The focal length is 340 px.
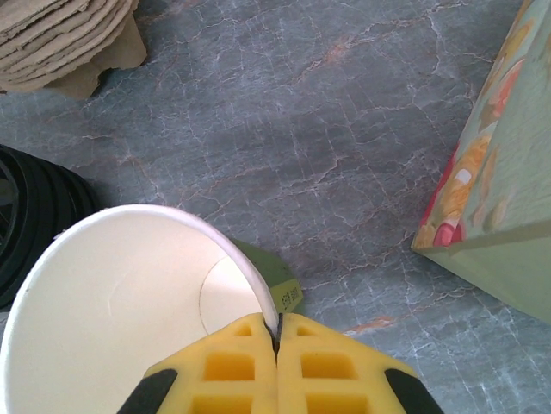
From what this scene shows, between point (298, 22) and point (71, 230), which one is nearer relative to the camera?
point (71, 230)

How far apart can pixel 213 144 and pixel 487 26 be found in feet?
0.609

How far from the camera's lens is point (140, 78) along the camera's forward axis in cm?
23.9

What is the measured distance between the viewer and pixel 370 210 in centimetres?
19.6

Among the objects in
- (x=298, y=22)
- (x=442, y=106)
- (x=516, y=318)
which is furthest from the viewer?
(x=298, y=22)

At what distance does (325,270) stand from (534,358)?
0.113 m

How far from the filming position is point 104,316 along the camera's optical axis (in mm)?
126

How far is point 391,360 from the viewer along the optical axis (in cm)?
6.7

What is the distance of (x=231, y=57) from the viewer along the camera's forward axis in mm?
230

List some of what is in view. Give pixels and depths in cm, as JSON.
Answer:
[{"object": "takeout coffee cup", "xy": [129, 293], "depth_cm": 13.3}]

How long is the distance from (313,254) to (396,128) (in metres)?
0.091

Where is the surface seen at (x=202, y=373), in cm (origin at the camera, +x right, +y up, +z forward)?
(-1.5, -3.3, 6.5)

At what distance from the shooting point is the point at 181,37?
23.9 cm

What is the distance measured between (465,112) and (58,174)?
0.770 ft

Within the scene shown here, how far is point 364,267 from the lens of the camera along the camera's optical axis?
0.191 meters

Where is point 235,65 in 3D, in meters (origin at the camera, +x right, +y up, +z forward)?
(-0.030, 0.094, 0.228)

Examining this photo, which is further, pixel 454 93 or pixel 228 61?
pixel 228 61

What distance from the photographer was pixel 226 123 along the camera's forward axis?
221 mm
